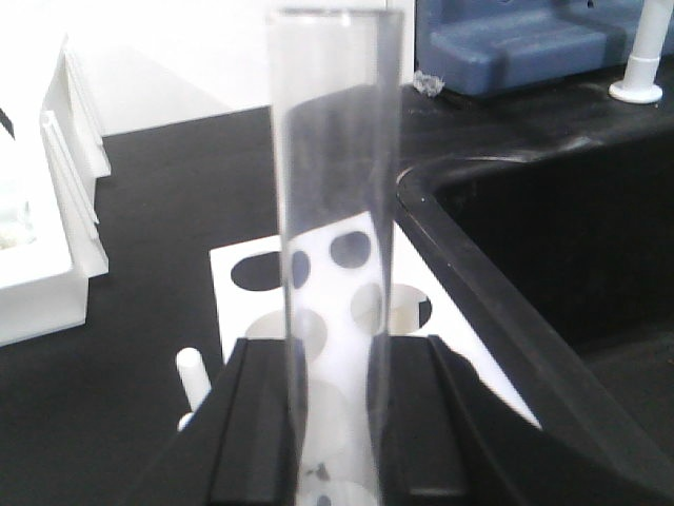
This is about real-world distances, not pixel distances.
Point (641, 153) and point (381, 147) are 16.7 inches apart.
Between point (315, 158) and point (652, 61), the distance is 19.1 inches.
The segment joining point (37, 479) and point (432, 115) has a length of 16.1 inches.
